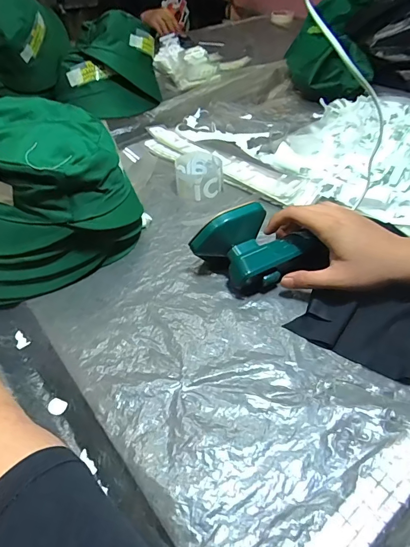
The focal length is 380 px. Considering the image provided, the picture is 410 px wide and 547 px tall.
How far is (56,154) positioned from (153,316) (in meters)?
0.196

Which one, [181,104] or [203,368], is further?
[181,104]

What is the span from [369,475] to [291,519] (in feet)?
0.239

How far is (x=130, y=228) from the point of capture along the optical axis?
1.613ft

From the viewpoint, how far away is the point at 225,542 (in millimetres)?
269

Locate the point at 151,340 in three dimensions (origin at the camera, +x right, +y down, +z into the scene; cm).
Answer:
(-5.6, 7.0, 40.2)

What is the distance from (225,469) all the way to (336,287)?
218mm

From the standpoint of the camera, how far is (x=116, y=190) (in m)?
0.448

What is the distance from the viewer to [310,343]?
0.394 meters

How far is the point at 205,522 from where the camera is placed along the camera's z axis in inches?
10.97

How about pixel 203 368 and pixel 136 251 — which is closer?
pixel 203 368

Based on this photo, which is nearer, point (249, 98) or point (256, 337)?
point (256, 337)

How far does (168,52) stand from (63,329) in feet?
3.164

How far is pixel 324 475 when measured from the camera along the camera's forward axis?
29.9cm

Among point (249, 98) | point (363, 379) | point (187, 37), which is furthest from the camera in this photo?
point (187, 37)

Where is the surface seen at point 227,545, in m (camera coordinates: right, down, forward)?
(0.016, 0.189, 0.268)

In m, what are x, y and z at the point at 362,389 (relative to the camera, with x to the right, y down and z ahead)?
(0.146, 0.107, 0.355)

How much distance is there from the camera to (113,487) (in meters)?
0.314

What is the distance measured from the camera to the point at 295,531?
0.889ft

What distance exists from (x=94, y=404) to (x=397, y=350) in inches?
11.61

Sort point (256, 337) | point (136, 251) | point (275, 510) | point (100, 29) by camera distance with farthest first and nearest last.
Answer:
1. point (100, 29)
2. point (136, 251)
3. point (256, 337)
4. point (275, 510)

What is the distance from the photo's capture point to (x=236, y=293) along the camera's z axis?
0.447 metres

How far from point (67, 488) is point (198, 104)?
76.6 cm
